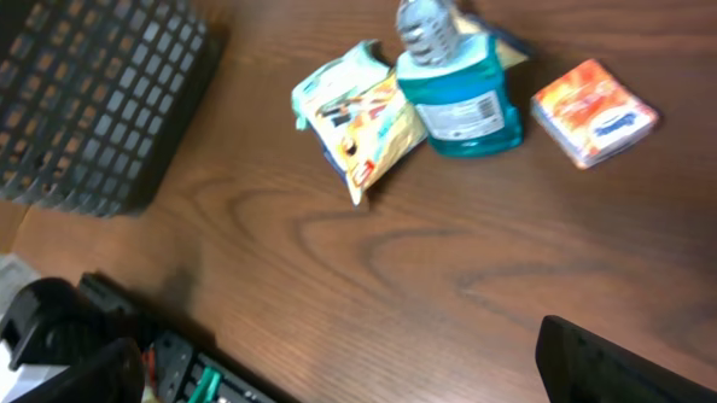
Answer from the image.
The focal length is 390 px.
Input: distance from camera to the orange carton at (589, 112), in cm? Just the number.
Output: 29.7
Input: L/R offset to the orange carton from the tips, in cm? Just the number. Count right as positive.
Output: 19.9
Input: Up or down from the gripper's aim in the wrist cam: how far to the orange carton, in cm? Just the number. Count up as positive.
Output: 1.9
